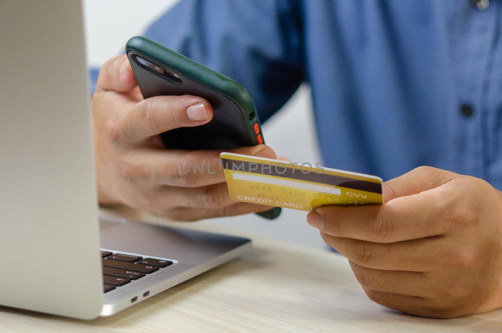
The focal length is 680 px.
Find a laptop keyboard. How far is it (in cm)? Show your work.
Position in the image: (127, 268)
Endpoints: (103, 272), (172, 261)
Size in pixels = sqrt((172 - 103)^2 + (272 - 261)^2) = 70 px
Real size: about 4.2 cm
Distance = focal length * real size / size in pixels = 680 * 4.2 / 70 = 40.8 cm
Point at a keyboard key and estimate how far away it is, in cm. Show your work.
Position in the image: (129, 265)
Endpoints: (101, 261), (157, 270)
Size in pixels = sqrt((157 - 101)^2 + (270 - 261)^2) = 57 px
Real size: about 3.5 cm
Distance = focal length * real size / size in pixels = 680 * 3.5 / 57 = 41.8 cm
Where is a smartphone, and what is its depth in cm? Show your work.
Position in the image: (200, 84)
Endpoints: (130, 39), (279, 208)
Size in pixels = sqrt((279 - 130)^2 + (208 - 39)^2) = 225 px
Real size: about 13.4 cm
Distance = focal length * real size / size in pixels = 680 * 13.4 / 225 = 40.5 cm
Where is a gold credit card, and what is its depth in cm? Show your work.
Position in the image: (296, 184)
Endpoints: (226, 175), (381, 193)
Size in pixels = sqrt((381 - 226)^2 + (193 - 175)^2) = 156 px
Real size: about 8.1 cm
Distance = focal length * real size / size in pixels = 680 * 8.1 / 156 = 35.3 cm
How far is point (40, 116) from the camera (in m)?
0.334
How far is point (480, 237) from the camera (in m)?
0.376
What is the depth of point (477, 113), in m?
0.599
